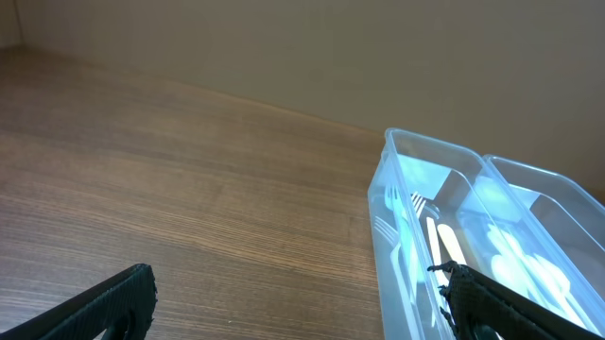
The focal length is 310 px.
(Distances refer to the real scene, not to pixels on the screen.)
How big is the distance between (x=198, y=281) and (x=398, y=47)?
48.2 centimetres

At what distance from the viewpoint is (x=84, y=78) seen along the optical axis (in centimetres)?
52.0

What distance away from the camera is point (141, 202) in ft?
1.068

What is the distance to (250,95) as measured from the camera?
0.604m

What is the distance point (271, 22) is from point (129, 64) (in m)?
0.294

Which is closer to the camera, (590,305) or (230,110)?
(590,305)

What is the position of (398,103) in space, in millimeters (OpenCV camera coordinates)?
(182, -130, 590)

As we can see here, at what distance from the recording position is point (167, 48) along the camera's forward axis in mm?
564

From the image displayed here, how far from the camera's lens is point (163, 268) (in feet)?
0.885

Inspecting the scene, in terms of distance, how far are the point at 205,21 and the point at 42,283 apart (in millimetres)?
459

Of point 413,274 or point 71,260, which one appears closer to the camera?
point 413,274

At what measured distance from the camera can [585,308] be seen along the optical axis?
23.7 cm

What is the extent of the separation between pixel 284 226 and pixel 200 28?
1.317 ft

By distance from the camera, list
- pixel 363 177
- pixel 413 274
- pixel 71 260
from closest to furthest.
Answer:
pixel 413 274, pixel 71 260, pixel 363 177

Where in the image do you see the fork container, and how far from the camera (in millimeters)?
(389, 204), 326 millimeters

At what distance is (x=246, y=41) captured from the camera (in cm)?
54.5

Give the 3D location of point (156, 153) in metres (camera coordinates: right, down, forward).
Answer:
(-0.193, -0.023, 0.401)

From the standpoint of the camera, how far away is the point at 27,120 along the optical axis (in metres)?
0.393
